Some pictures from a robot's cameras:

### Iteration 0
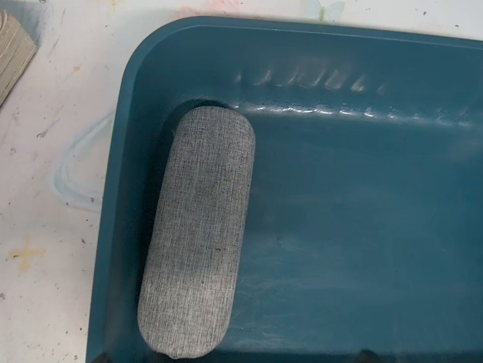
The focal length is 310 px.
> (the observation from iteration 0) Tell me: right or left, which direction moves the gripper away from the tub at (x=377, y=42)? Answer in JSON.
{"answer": "left"}

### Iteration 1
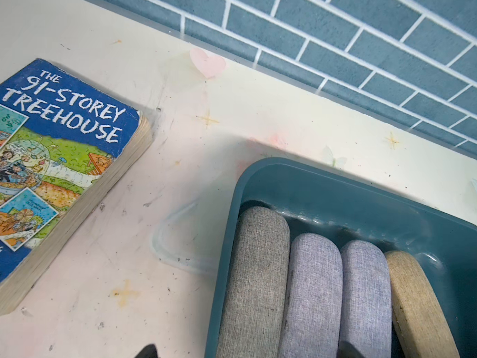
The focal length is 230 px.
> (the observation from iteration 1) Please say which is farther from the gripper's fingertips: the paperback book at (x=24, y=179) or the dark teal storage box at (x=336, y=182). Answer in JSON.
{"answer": "paperback book"}
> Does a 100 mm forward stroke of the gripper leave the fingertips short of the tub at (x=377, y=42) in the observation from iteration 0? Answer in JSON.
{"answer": true}
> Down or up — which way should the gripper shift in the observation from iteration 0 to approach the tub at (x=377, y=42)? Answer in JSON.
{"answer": "up"}
